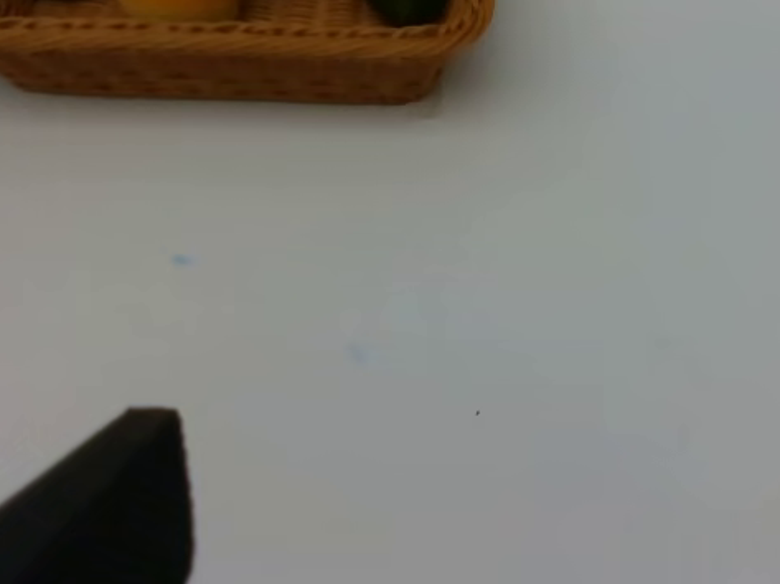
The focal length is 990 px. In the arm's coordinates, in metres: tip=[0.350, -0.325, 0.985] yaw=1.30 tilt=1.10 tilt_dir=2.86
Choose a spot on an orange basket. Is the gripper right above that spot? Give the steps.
Orange basket: at (312, 43)
Spot straight below the gripper: below the image
Gap right in the image ≈ -0.087 m
Gap up in the image ≈ 0.318 m
Image right, in the arm's axes = (cos(yaw), sin(yaw)) = (cos(1.30), sin(1.30)) = (0.267, 0.964)
Image up, in the arm's axes = (-sin(yaw), cos(yaw)) = (-0.964, 0.267)
Move = gap right × image right + gap up × image up = -0.087 × (0.267, 0.964) + 0.318 × (-0.964, 0.267) = (-0.330, 0.001) m
Target = tip + move = (0.350, -0.325) + (-0.330, 0.001) = (0.020, -0.324) m
Distance to move = √((-0.330)² + 0.001²) = 0.330 m
Lined up (within 0.02 m)? 0.330 ≥ 0.02, so no
